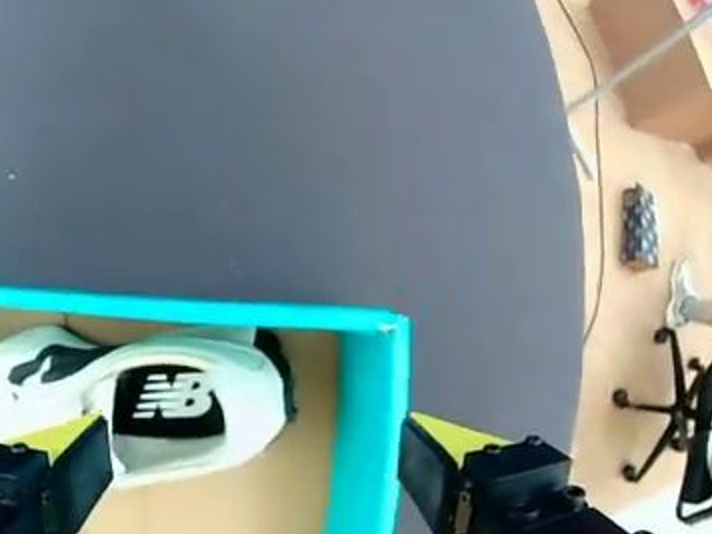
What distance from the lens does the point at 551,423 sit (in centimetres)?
34.9

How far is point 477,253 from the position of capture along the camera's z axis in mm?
342

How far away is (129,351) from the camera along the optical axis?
0.198m

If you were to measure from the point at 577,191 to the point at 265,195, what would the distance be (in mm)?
296

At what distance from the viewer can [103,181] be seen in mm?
285

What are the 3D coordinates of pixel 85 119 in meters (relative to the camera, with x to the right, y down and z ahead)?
(-0.221, -0.127, 0.285)

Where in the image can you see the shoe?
(123, 401)

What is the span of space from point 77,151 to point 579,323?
1.545 ft

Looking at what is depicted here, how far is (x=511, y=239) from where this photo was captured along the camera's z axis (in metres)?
0.350

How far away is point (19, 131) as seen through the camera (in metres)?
0.271

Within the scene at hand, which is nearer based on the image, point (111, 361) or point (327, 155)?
point (111, 361)

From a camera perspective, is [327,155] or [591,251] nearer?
[327,155]

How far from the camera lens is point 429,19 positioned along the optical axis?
356 mm

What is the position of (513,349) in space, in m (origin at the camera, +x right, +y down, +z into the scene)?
(0.138, 0.069, 0.343)

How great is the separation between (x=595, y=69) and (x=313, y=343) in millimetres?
1672

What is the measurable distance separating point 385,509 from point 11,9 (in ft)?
1.788

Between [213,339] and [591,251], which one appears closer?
[213,339]

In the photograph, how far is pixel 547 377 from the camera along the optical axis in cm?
35.0
